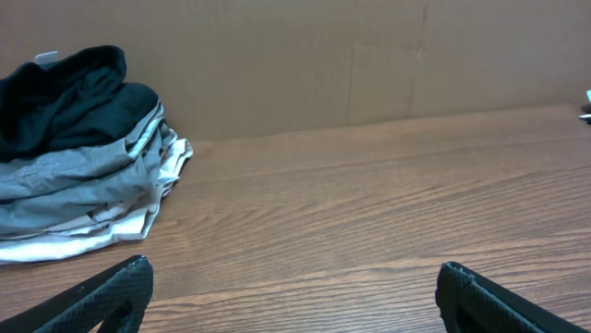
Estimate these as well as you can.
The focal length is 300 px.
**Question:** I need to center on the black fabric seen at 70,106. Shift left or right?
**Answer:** Left

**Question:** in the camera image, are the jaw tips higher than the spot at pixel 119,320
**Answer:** Yes

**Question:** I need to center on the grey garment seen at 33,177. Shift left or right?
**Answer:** Left

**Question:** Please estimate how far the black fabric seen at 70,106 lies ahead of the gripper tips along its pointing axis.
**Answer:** Approximately 30.4cm

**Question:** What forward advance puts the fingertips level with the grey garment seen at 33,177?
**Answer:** Approximately 21.2cm

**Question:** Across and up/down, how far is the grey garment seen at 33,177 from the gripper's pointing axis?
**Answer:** Left by 28.4cm, down by 7.9cm

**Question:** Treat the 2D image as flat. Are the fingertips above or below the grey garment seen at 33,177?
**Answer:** Below

